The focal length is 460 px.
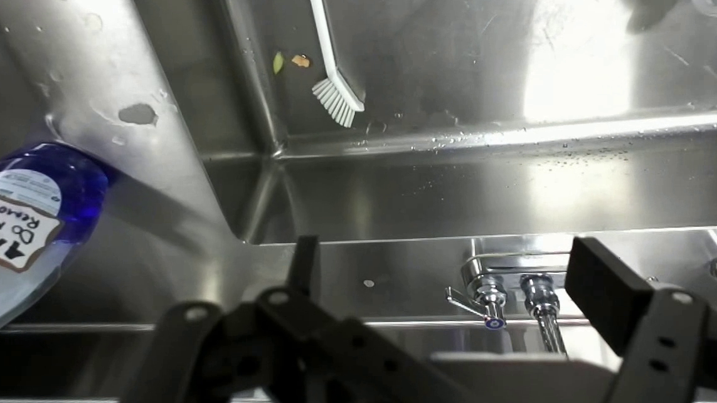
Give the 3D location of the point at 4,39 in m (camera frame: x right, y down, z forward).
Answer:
(-0.279, -0.128, 0.363)

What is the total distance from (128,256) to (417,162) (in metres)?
0.35

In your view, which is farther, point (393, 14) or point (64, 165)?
point (393, 14)

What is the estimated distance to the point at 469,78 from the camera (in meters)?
0.52

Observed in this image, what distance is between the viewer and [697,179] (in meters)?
0.49

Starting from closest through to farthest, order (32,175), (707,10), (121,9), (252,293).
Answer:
(121,9) → (32,175) → (707,10) → (252,293)

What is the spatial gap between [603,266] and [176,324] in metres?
0.12

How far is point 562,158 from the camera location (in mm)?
541

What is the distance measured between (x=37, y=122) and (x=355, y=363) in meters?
0.45

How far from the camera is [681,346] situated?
90 millimetres

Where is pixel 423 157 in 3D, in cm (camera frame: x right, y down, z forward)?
(8.1, -5.5, 57.1)

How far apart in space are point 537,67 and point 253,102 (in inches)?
12.81

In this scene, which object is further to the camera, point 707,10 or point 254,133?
point 254,133

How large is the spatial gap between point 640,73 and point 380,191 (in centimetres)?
31.3

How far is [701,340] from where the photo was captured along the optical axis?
0.09 m

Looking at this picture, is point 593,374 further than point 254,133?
No

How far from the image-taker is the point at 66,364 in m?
0.64

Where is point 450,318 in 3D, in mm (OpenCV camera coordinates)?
(109, 139, 547)

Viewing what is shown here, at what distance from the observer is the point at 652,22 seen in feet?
1.55

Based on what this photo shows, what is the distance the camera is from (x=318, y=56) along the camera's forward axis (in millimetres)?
520

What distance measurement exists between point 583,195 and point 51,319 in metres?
0.70

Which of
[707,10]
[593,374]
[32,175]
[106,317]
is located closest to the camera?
[593,374]

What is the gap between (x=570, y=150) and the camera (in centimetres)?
54.8
